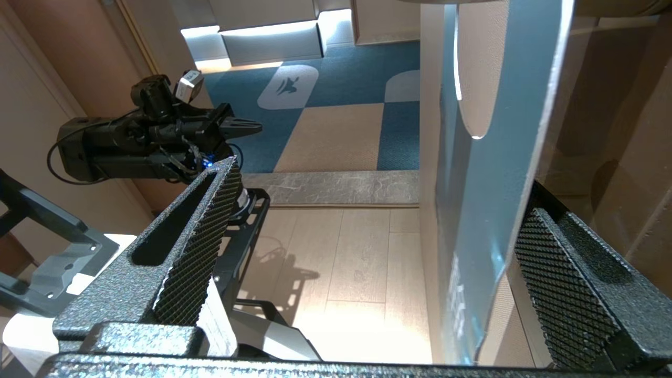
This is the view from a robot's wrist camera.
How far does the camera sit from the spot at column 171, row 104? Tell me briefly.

Roughly 0.59 m.

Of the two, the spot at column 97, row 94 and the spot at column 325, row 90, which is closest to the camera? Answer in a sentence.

The spot at column 97, row 94 is closer.

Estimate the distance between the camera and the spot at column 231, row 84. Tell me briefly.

Maybe 3.04 m.

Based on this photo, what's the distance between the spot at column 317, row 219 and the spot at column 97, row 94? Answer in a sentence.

I get 0.95 m.

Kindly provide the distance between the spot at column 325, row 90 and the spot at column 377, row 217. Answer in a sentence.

The distance is about 1.45 m.

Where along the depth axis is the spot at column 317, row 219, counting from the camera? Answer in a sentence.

It's roughly 1.48 m from the lens.

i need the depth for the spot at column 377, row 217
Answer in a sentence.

The depth is 1.43 m.

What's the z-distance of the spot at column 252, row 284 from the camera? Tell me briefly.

Roughly 1.28 m.

